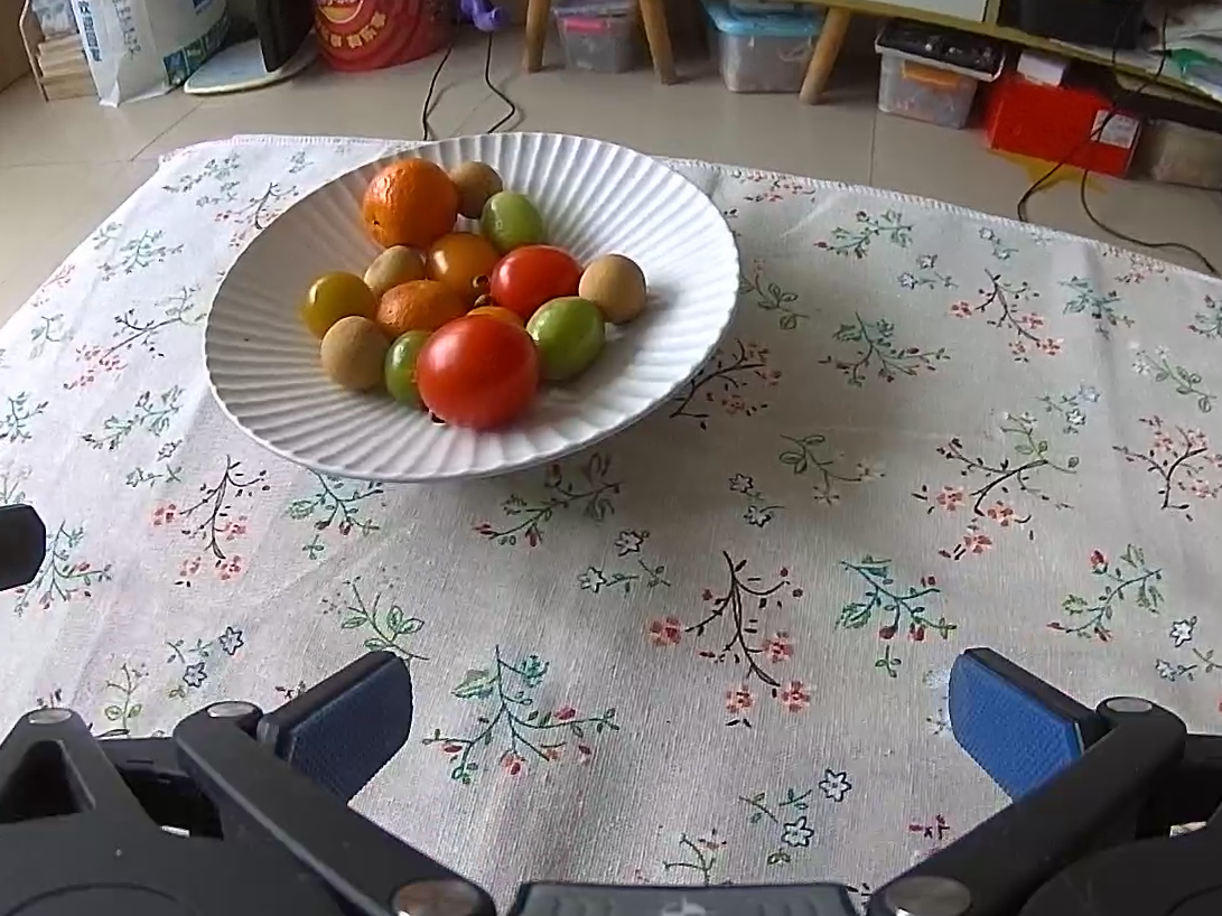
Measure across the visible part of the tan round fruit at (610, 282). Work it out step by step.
Actual size ≈ 2.6 cm
Endpoints: (589, 263), (641, 309)
Size in the image = √((641 - 589)² + (309 - 263)²) = 69 px
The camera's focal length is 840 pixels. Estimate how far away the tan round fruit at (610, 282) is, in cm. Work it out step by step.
Depth = focal length × actual size / size in the image = 840 × 2.6 / 69 = 31.7 cm
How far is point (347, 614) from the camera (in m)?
0.26
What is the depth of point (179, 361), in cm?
33.0
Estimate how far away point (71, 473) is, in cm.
28.9
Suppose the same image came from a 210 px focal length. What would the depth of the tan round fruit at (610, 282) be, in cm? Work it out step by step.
Depth = focal length × actual size / size in the image = 210 × 2.6 / 69 = 7.9 cm
